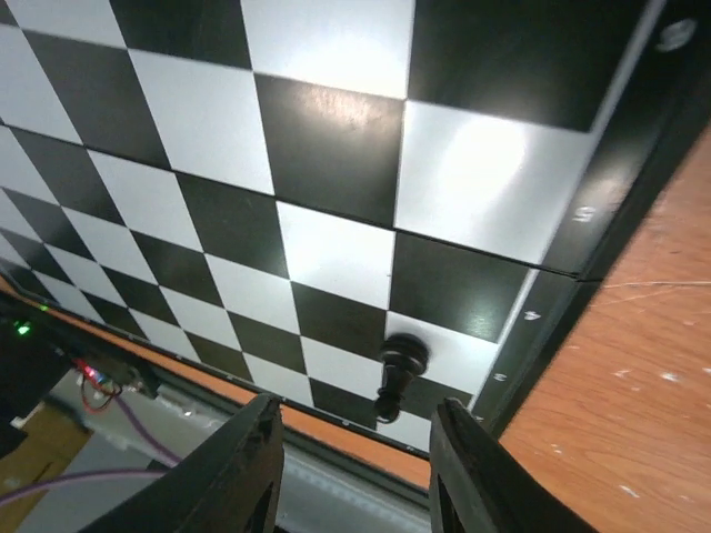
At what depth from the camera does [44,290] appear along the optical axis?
238 millimetres

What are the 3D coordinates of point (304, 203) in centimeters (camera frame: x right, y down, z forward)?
(-1.2, -1.5, 10.7)

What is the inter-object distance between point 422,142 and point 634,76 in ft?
0.11

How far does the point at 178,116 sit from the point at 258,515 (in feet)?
0.29

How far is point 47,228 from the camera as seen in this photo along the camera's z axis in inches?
6.96

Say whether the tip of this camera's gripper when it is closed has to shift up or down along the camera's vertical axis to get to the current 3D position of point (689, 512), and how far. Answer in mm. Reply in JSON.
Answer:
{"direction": "down", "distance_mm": 69}

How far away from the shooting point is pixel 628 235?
8.2 cm

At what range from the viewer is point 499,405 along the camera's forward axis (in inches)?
5.58

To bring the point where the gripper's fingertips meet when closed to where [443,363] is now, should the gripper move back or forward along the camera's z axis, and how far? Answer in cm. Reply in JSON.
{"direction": "forward", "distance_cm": 4.0}

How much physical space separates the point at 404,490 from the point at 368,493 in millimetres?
46

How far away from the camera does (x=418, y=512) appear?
320mm

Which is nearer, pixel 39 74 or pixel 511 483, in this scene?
pixel 511 483

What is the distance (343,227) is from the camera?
0.11 m

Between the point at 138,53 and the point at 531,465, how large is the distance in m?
0.22

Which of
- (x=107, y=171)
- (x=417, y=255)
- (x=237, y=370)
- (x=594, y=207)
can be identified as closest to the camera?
(x=594, y=207)

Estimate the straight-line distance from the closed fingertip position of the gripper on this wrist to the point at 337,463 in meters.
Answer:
0.25

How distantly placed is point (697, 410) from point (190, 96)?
167mm

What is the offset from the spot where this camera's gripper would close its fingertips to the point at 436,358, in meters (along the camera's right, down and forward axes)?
(0.024, -0.004, 0.039)

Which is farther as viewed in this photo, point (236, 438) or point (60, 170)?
point (60, 170)

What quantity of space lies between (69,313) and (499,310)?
24.7 centimetres

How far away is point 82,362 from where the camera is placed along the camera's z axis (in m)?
0.37

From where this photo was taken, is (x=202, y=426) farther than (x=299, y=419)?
Yes

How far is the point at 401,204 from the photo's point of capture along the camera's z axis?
0.10 metres

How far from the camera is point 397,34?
70 millimetres

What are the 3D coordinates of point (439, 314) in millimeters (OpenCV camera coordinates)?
(23, 14, 119)

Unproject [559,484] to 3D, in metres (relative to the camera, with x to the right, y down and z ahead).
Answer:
(0.097, 0.105, 0.204)

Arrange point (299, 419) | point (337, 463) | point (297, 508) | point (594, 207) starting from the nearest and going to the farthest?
point (594, 207) → point (299, 419) → point (337, 463) → point (297, 508)
